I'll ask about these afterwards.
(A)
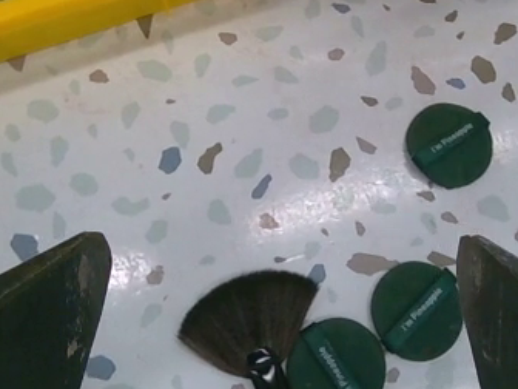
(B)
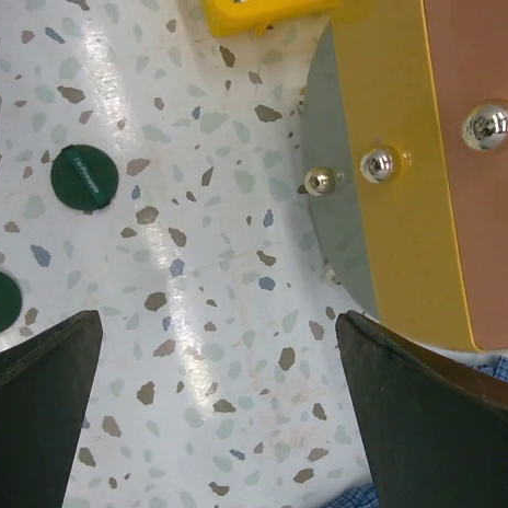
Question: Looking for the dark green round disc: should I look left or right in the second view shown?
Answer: left

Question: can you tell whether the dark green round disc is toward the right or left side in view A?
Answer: right

